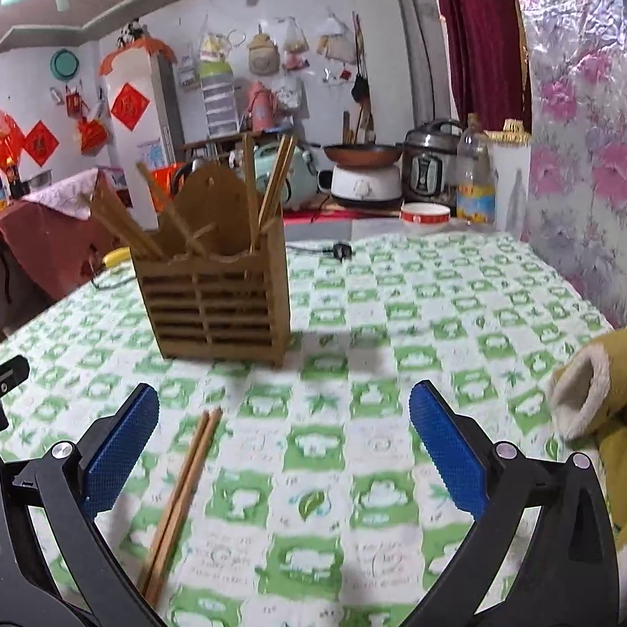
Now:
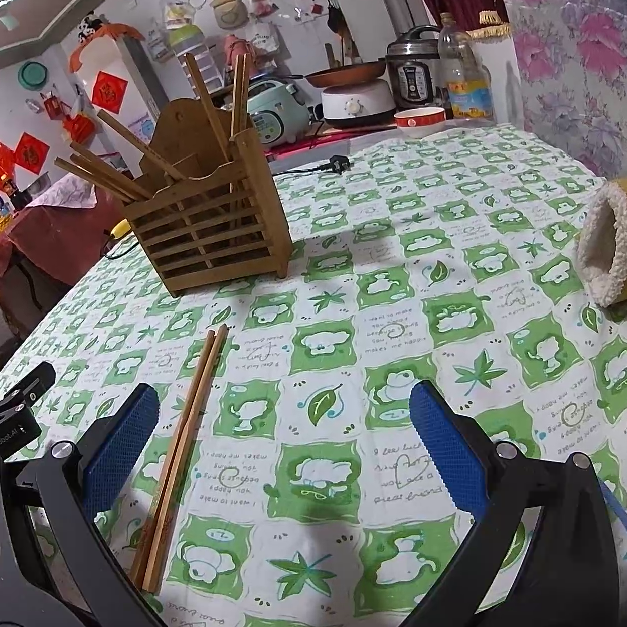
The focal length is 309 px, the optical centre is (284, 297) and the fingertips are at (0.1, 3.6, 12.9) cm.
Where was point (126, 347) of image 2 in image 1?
[112, 400]
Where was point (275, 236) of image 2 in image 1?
[280, 329]
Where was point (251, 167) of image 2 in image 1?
[273, 260]
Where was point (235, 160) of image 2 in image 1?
[262, 253]
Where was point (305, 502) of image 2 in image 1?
[293, 584]
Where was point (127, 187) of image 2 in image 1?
[144, 243]
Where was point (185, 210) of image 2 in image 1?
[198, 284]
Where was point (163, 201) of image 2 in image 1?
[178, 269]
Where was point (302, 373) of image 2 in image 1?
[294, 471]
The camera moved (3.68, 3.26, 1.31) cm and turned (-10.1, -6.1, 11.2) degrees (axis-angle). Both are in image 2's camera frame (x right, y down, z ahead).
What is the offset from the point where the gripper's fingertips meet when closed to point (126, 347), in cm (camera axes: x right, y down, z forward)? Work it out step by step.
Match in image 1: (112, 400)
Lens distortion: too large to triangulate
Depth by eye ≈ 28.7 cm
Right of the camera ≈ -16.3 cm
Down from the camera ≈ 5.2 cm
From the fingertips = (right, down, depth) - fingertips = (-16.3, 5.2, 28.7) - (0.1, 3.6, 12.9) = (-16.4, 1.6, 15.8) cm
Between the fingers? no
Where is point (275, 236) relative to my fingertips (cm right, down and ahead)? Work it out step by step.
Match in image 1: (280, 329)
Lens distortion: small
Corrected for the turn = (280, 329) rotated by (10.1, 6.1, -11.2) degrees = (314, 272)
Shift in x = 314 - 275 = 39 px
Pixels from centre = 314 - 284 = 30 px
Depth = (focal length · move right - pixels from centre · move ahead) / shift = (309 · 3.68 - 30 · 1.31) / 39 = (1137.12 - 39.3) / 39 = 1097.82 / 39 = 28.1 cm
Right of the camera = (x - centre x) · depth / focal length = (275 - 284) · 28.1 / 309 = -0.8 cm
Down from the camera = (y - centre y) · depth / focal length = (236 - 297) · 28.1 / 309 = -5.5 cm
From the fingertips = (right, down, depth) - fingertips = (-0.8, -5.5, 28.1) - (0.1, 3.6, 12.9) = (-0.9, -9.1, 15.2) cm
Between the fingers? no
